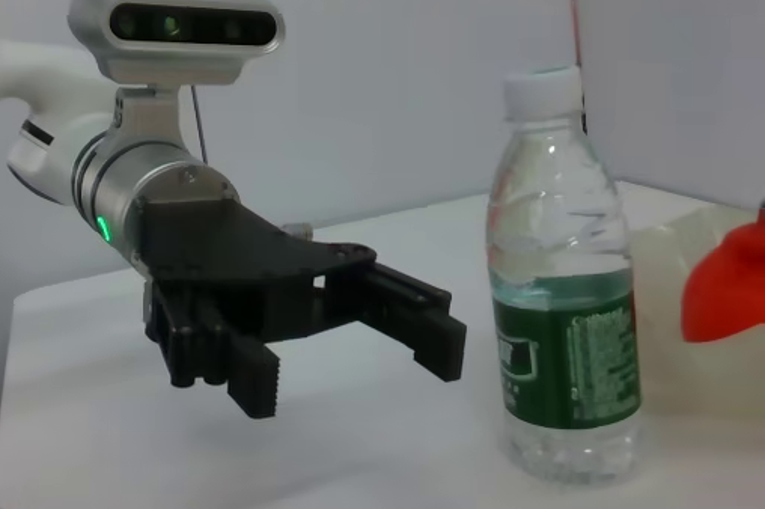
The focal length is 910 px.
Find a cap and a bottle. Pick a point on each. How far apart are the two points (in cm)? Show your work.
Cap: pixel (545, 94), depth ≈ 37.1 cm
Bottle: pixel (559, 259), depth ≈ 37.3 cm
Gap across the image ≈ 6.8 cm
Depth gap = 37.3 - 37.1 = 0.2 cm
Straight-line distance = sqrt(gap across the image^2 + depth gap^2) = sqrt(6.8^2 + 0.2^2) = 6.8 cm
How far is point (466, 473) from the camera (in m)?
0.420
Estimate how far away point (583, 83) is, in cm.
95.5
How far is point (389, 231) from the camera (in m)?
0.858
